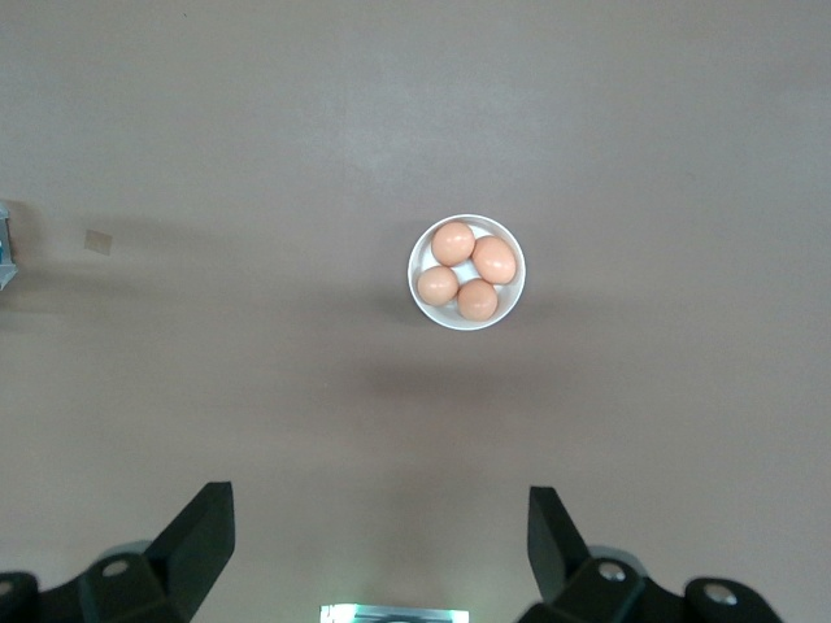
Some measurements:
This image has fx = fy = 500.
Left/right offset of the orange-brown egg at (477, 295) with respect to the end effector? Measure in centimetres.
Answer: 7.5cm right to line up with the orange-brown egg at (477, 295).
how far left or right do the fingers have to go to be in line with the bowl at (483, 226)
Measure in centimetres.
Answer: It comes to 8.4cm right.
How far off is the orange-brown egg at (477, 295) from whoever took this picture? Measure in centimetres.
Answer: That's 52.2cm.
Does the TCP fall short of the bowl at (483, 226) after 20cm along its heading? Yes or no?
Answer: yes
State the up/down offset of the orange-brown egg at (477, 295) from the gripper's pointing line in the end effector's frame. Measure in centimetres.
Answer: 3.7cm up in the tool frame.
In the tool frame, what's the up-or-down component of the offset to the bowl at (483, 226) from the tool axis? Measure in centimetres.
Answer: 10.9cm up relative to the gripper axis.
